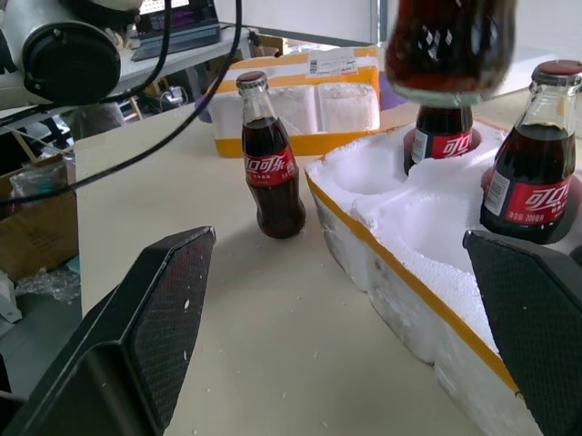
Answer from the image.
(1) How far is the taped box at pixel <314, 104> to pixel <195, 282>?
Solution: ~43.2 cm
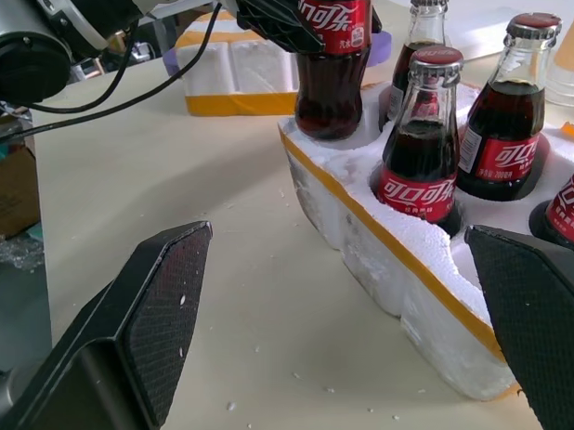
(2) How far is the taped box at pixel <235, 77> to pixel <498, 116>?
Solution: ~35.2 cm
